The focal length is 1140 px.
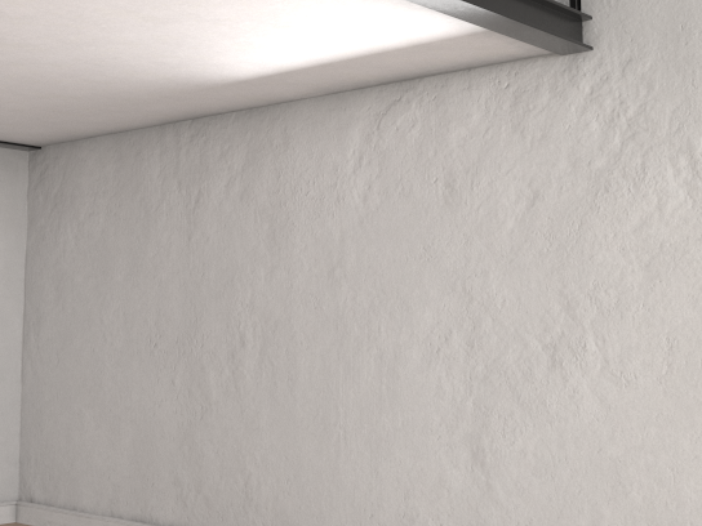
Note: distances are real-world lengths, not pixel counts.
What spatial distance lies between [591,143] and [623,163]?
173 mm

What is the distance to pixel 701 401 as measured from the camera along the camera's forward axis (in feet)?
15.2

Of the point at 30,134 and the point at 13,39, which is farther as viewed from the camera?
the point at 30,134

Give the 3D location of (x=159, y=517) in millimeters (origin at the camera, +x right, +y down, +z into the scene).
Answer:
(-1098, 1454, 6576)

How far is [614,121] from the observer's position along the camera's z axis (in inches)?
193

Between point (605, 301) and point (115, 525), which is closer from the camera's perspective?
point (605, 301)

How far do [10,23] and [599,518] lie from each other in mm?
3141

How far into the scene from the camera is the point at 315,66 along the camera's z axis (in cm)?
527

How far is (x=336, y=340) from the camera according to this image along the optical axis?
5.81 meters

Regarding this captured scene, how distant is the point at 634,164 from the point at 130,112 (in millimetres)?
2872

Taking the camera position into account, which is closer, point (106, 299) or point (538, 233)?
point (538, 233)

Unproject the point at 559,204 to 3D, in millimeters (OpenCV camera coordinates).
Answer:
(901, -258, 5051)

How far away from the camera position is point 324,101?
593 cm

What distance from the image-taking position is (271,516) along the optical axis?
19.8 ft

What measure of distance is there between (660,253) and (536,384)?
2.61 feet

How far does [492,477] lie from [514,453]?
161 millimetres

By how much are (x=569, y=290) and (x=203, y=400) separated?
7.66 feet

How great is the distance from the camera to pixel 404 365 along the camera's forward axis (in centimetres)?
554

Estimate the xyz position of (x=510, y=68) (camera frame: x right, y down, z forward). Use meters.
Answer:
(0.72, -0.88, 5.23)

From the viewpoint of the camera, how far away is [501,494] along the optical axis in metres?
5.17

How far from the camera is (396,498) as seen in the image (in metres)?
5.53

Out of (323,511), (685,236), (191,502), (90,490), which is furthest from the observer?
(90,490)

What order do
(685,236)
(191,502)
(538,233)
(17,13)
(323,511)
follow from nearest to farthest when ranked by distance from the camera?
(17,13)
(685,236)
(538,233)
(323,511)
(191,502)
